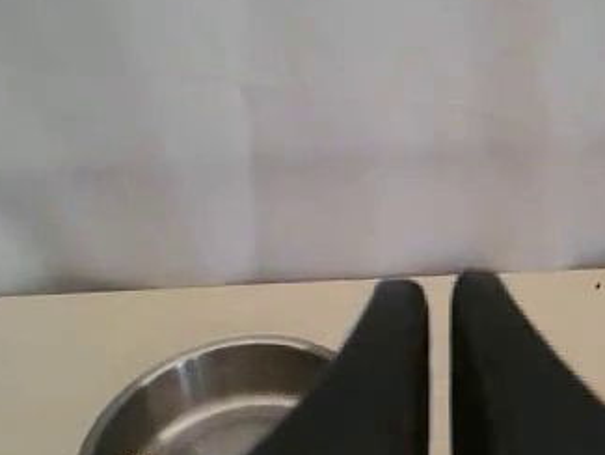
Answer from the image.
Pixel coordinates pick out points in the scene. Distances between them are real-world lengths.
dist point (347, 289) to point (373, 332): 0.657 m
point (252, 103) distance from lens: 0.689 m
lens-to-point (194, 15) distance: 0.652 m
